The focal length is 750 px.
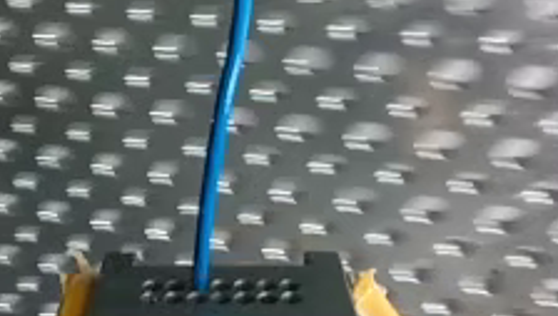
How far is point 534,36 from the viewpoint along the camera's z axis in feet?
0.664

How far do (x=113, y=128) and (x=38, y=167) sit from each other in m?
0.032

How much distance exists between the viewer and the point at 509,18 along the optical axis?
7.96 inches

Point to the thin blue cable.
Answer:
(227, 88)

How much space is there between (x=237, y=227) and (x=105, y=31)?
73mm

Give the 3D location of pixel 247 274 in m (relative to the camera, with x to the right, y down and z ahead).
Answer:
(-0.005, 0.019, 0.119)

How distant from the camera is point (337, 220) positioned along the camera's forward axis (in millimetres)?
229

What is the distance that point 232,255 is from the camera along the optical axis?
24.0 centimetres

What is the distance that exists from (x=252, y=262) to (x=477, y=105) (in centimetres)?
8.3

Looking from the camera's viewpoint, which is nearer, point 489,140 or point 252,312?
point 252,312

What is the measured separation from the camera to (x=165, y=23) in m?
0.221

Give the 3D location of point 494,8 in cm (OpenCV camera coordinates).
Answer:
(5.5, -3.8, 20.2)

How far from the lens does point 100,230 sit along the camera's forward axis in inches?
9.74

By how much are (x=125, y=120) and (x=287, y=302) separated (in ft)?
0.440

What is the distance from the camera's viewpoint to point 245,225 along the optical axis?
0.236m

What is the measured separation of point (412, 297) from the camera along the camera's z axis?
232mm

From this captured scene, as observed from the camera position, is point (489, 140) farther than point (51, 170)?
No

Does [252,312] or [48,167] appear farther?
[48,167]
